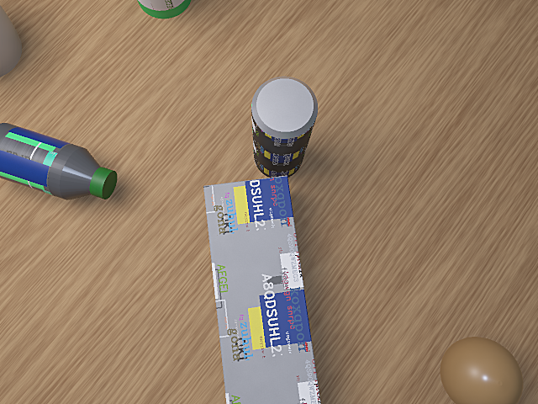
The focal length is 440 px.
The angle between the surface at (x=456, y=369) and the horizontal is 62 deg.
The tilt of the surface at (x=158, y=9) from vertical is 1 deg.
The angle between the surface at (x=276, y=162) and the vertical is 0 deg.
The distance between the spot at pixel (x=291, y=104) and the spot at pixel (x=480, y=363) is 10.7 inches.
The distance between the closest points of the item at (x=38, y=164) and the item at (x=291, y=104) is 5.5 inches.
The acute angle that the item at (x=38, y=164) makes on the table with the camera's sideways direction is 18 deg.
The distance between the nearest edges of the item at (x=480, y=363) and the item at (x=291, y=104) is 8.8 inches.
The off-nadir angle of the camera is 12 deg.
